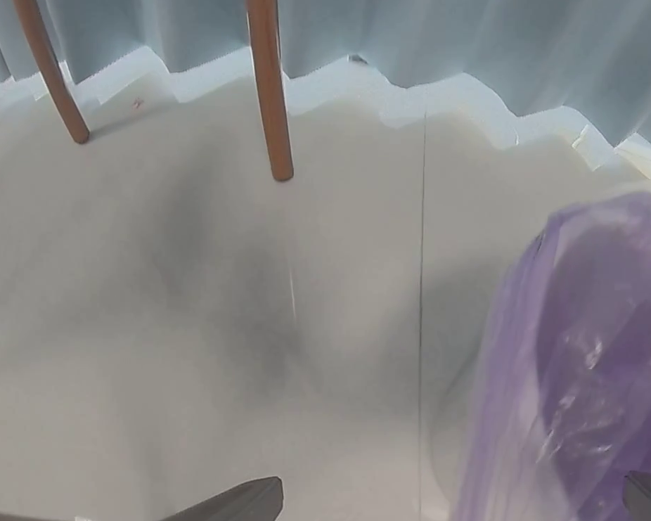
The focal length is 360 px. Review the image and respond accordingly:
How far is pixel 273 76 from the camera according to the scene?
366 millimetres

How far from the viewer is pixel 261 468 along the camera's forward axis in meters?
0.31

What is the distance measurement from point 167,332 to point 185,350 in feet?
0.10

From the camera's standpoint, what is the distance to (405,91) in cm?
60.9

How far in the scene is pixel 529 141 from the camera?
0.56m

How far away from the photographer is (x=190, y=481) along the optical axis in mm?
303

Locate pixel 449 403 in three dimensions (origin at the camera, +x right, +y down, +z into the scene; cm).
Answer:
(12.1, 14.7, 33.8)

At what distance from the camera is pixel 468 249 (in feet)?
1.43

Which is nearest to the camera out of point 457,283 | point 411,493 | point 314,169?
point 411,493

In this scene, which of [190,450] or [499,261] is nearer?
[190,450]

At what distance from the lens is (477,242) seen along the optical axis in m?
0.44

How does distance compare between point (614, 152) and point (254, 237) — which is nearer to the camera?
point (254, 237)

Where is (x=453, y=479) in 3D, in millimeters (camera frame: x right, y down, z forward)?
(112, 211, 297)

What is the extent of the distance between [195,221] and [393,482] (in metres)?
0.36

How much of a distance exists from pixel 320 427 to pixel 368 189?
0.30 metres

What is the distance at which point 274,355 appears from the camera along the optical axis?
0.37 metres

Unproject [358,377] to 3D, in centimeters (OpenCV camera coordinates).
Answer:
(3.0, 11.7, 35.5)

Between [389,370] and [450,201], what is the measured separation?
0.827ft

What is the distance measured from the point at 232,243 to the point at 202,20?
384mm

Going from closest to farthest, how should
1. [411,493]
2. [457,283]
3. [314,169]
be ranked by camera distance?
[411,493] < [457,283] < [314,169]

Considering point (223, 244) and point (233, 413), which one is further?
point (223, 244)

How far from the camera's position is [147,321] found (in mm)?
386

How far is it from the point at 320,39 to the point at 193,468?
58.4 centimetres
